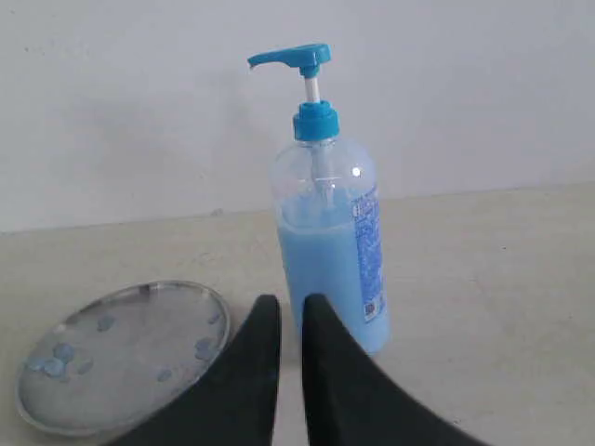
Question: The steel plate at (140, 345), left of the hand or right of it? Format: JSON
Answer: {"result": "left"}

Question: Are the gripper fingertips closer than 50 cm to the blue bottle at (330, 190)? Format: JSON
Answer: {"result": true}

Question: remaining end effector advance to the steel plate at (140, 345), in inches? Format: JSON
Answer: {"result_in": 11.8}

